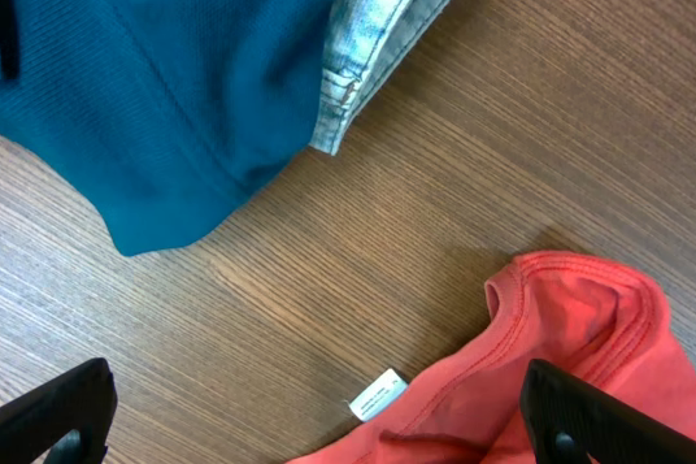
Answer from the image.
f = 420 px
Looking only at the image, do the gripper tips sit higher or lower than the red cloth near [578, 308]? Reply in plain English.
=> In the image, the gripper tips appear lower than the red cloth near [578, 308].
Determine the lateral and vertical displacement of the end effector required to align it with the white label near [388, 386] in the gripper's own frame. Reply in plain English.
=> Roughly 3.8 centimeters to the right and 10.9 centimeters down.
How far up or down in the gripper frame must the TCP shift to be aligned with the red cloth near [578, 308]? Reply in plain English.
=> The TCP, moving up or down in the gripper's frame to center on the red cloth near [578, 308], needs to go 6.1 centimeters down.
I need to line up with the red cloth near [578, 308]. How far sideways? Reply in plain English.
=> My estimate is 13.6 centimeters to the right.
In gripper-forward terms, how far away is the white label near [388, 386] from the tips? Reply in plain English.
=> Around 10.2 centimeters to go.
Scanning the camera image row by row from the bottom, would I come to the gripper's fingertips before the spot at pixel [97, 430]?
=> No.
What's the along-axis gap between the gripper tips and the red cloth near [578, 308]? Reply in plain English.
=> I'd say 10.9 centimeters.
